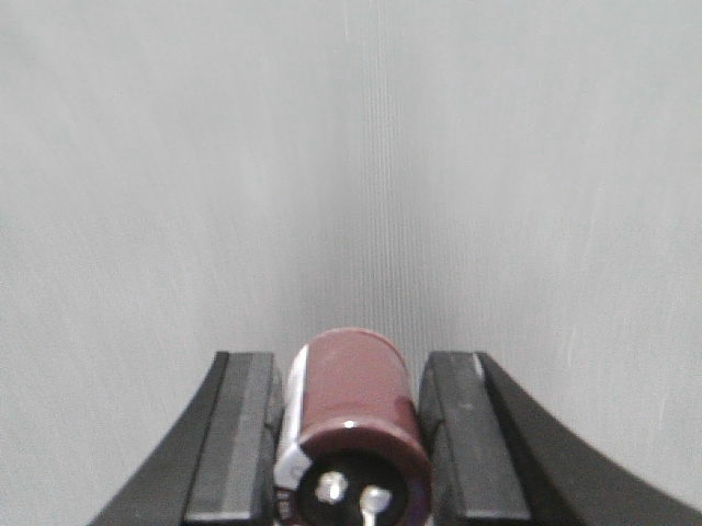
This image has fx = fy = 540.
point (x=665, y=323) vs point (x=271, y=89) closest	point (x=665, y=323)
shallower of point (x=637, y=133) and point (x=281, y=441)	point (x=281, y=441)
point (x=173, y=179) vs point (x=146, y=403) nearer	point (x=146, y=403)
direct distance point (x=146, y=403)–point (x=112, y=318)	5.0 centimeters
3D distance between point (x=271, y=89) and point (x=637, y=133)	23.0 centimeters
